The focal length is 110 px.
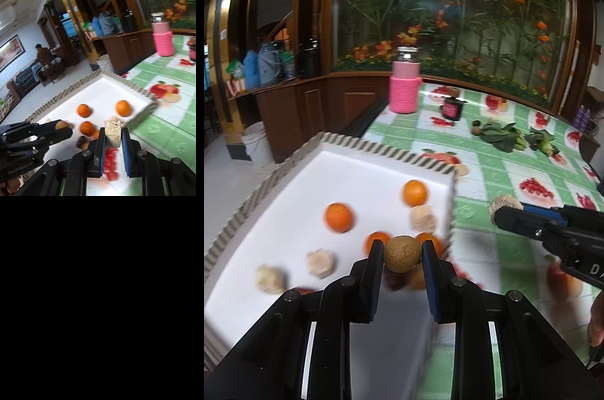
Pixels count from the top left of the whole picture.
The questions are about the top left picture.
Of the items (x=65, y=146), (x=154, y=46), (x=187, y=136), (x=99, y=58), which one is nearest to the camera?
(x=187, y=136)

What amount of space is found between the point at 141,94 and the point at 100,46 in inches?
77.21

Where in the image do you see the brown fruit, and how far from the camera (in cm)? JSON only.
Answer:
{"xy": [62, 125], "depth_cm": 16.9}

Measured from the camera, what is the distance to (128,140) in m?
0.091

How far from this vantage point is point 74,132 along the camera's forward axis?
0.816 ft

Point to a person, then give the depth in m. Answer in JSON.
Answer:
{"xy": [44, 55], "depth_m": 2.720}

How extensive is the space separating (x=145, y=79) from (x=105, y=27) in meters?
1.365

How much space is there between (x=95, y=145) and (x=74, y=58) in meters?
3.872

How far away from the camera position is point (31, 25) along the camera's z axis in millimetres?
3502

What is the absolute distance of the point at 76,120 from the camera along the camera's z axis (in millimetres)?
276

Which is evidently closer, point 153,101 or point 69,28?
point 153,101

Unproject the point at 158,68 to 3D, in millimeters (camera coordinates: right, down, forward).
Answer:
(202, -101, 332)

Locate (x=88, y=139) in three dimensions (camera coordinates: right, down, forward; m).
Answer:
(-0.020, 0.084, 0.217)

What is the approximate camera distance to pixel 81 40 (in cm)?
210.8

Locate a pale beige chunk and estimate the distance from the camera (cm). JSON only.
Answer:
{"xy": [113, 133], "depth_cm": 10.8}

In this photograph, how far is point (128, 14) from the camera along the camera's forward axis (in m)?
1.178

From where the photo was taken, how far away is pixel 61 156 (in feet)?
0.688

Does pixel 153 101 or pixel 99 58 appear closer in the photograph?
pixel 153 101

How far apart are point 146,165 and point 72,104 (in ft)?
0.963

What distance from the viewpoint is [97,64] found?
2252 mm
